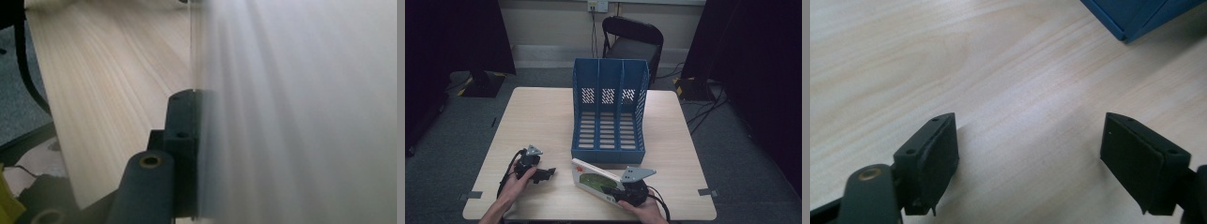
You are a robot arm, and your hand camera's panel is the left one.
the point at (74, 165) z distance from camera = 0.191 m
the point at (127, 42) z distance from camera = 0.261 m
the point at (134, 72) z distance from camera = 0.236 m
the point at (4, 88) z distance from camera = 1.361 m
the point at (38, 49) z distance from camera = 0.276 m
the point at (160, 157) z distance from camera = 0.071 m
